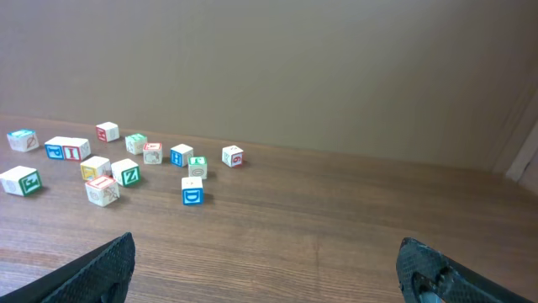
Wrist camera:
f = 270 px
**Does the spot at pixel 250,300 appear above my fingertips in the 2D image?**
No.

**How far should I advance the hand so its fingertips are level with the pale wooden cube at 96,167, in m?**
Approx. 0.292 metres.

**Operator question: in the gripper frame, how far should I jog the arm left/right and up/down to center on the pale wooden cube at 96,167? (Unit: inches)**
Left: 10.3 inches, down: 4.9 inches.

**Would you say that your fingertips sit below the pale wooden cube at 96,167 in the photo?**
Yes.

